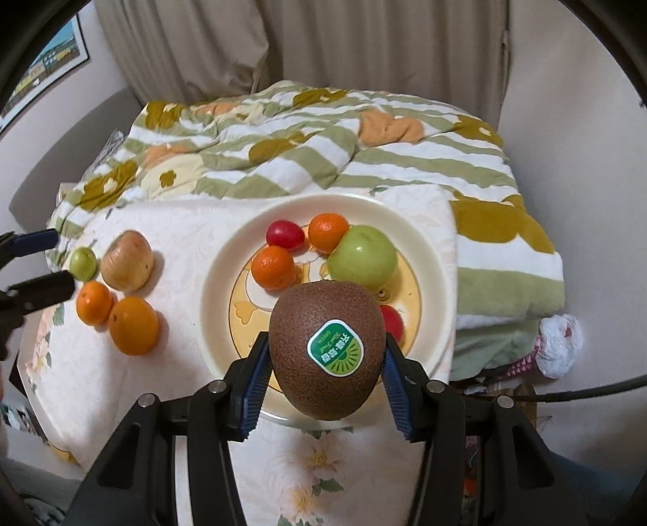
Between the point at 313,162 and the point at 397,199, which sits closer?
the point at 397,199

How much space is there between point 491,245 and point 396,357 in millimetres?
349

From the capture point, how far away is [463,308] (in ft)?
1.12

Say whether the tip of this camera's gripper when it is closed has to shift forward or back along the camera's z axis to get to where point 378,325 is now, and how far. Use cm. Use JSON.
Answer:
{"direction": "back", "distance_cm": 2.8}

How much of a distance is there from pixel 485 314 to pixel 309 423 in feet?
1.10

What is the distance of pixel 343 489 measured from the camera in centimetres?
12.9

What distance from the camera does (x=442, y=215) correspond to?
0.23m

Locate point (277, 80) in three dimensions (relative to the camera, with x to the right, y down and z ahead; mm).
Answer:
(-247, -1035, 994)

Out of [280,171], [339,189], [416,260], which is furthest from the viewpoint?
[339,189]

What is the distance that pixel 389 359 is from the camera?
9.4cm

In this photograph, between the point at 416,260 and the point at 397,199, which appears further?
the point at 397,199

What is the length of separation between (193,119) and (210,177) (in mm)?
443

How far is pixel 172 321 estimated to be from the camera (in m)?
0.21

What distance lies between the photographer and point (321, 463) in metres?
0.14

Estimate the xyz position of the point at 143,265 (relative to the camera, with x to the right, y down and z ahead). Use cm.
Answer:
(-19.9, -1.2, 22.2)

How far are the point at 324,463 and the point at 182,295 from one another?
206 mm

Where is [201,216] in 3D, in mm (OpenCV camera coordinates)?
(-157, -77, 286)

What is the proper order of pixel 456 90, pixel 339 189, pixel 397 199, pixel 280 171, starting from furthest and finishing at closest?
pixel 456 90, pixel 339 189, pixel 280 171, pixel 397 199

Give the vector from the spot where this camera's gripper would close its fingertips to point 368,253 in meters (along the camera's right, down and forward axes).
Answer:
(0.029, -0.053, 0.038)

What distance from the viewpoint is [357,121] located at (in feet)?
2.04

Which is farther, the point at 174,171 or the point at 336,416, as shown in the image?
the point at 174,171

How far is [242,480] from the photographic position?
5.37 inches

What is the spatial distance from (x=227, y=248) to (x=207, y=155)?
0.64 meters

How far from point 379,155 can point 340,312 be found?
0.65 m

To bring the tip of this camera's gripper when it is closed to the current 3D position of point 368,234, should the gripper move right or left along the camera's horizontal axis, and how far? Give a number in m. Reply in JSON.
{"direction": "right", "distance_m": 0.030}

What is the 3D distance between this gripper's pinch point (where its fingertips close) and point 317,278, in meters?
0.09

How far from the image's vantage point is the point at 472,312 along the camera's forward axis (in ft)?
1.11
